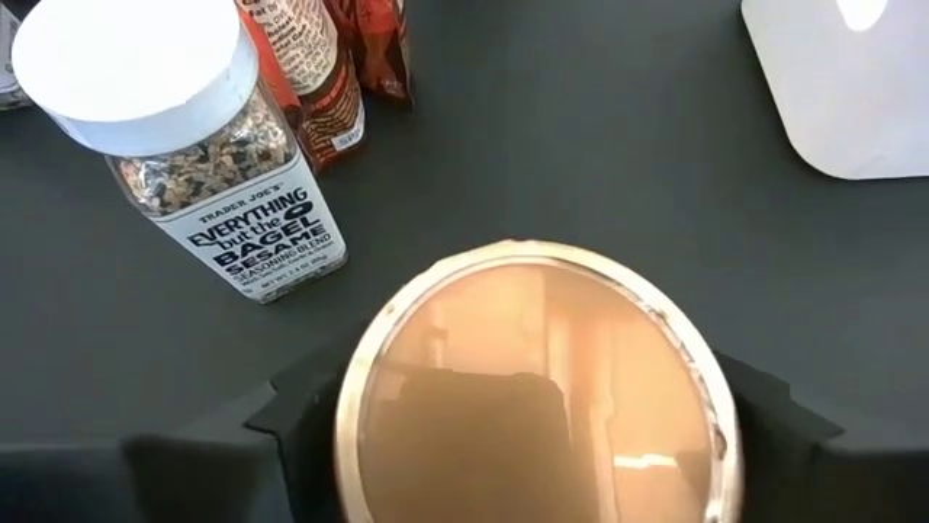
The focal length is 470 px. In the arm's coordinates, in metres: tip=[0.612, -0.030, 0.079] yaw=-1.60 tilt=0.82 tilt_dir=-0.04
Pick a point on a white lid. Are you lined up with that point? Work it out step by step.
White lid: pixel (137, 67)
Going straight down, the gripper lands at: (511, 344)
Error right in the picture ≈ -0.078 m
Error up in the picture ≈ 0.047 m
Picture right, in the arm's axes = (cos(yaw), sin(yaw)) = (cos(-1.60), sin(-1.60)) = (-0.029, -1.000)
Picture up, in the arm's axes = (-sin(yaw), cos(yaw)) = (1.000, -0.029)
Move = error right × picture right + error up × picture up = -0.078 × (-0.029, -1.000) + 0.047 × (1.000, -0.029) = (0.049, 0.077) m
Goal = tip + move = (0.612, -0.030) + (0.049, 0.077) = (0.661, 0.047) m
Distance to move = √(0.049² + 0.077²) = 0.091 m
Lined up (within 0.02 m)? 0.091 ≥ 0.02, so no
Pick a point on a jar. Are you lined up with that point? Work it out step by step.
Jar: pixel (166, 103)
Going straight down, the gripper lands at: (511, 344)
Error right in the picture ≈ -0.071 m
Error up in the picture ≈ 0.039 m
Picture right, in the arm's axes = (cos(yaw), sin(yaw)) = (cos(-1.60), sin(-1.60)) = (-0.029, -1.000)
Picture up, in the arm's axes = (-sin(yaw), cos(yaw)) = (1.000, -0.029)
Move = error right × picture right + error up × picture up = -0.071 × (-0.029, -1.000) + 0.039 × (1.000, -0.029) = (0.041, 0.070) m
Goal = tip + move = (0.612, -0.030) + (0.041, 0.070) = (0.653, 0.040) m
Distance to move = √(0.041² + 0.070²) = 0.081 m
Lined up (within 0.02 m)? 0.081 ≥ 0.02, so no
